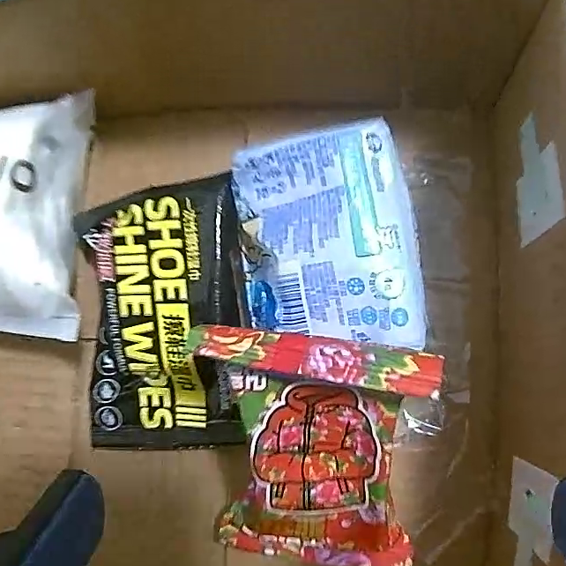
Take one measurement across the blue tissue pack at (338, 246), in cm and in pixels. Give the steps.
Physical size ≈ 5.8 cm
Edge pixels: (272, 263), (416, 228)
Apparent size = √((416 - 272)² + (263 - 228)²) = 148 px
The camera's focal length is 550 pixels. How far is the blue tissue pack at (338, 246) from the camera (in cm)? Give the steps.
Distance from the camera = focal length · physical size / apparent size = 550 · 5.8 / 148 = 21.6 cm
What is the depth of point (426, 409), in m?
0.234
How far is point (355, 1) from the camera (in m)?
0.173
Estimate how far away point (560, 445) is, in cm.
16.0
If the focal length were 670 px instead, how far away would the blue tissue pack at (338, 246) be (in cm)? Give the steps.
Distance from the camera = focal length · physical size / apparent size = 670 · 5.8 / 148 = 26.3 cm
